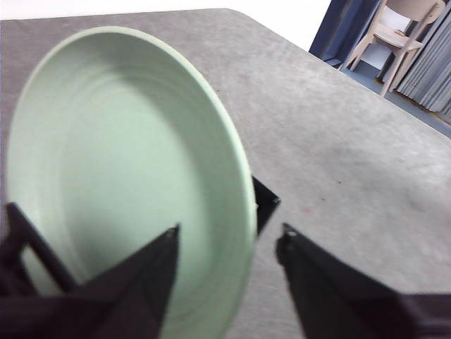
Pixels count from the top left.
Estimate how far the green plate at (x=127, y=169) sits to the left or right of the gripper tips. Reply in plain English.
Laterally, the green plate at (x=127, y=169) lies away from the gripper tips by 7.3 centimetres left.
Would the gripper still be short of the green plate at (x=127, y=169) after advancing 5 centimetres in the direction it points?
Yes.
